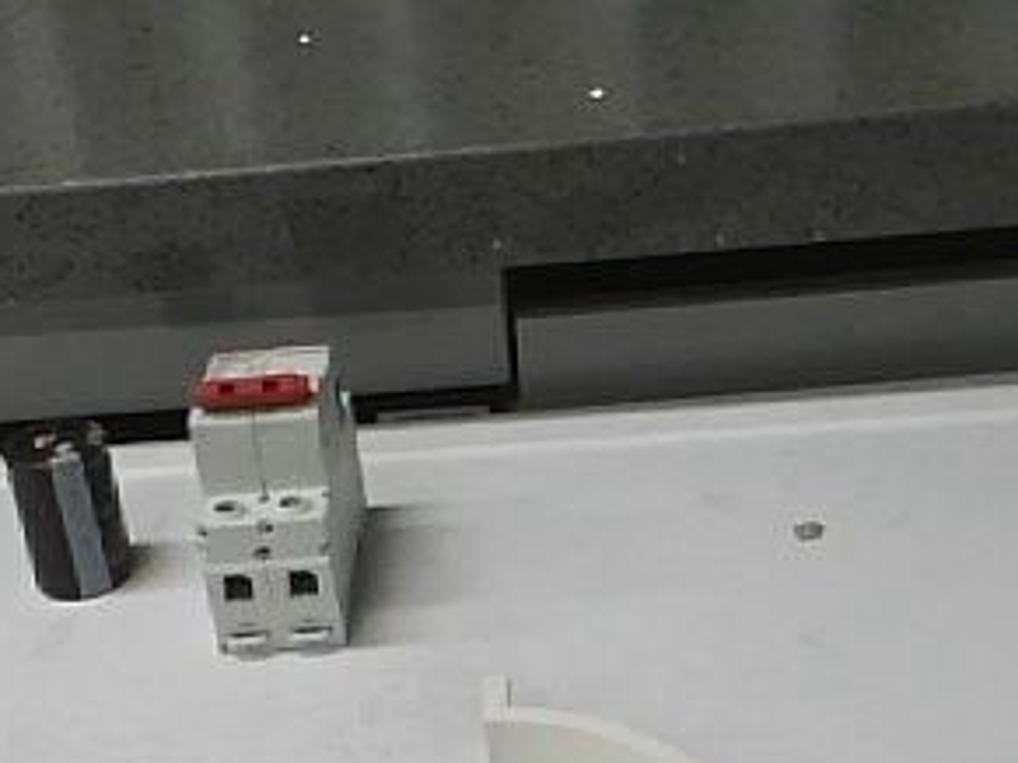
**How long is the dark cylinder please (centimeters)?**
5.1 cm

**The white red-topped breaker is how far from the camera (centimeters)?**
45.4 cm

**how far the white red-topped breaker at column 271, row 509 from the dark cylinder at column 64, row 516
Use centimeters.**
7.4 cm

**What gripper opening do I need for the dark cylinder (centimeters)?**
3.0 cm

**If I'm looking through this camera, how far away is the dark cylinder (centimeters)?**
49.5 cm

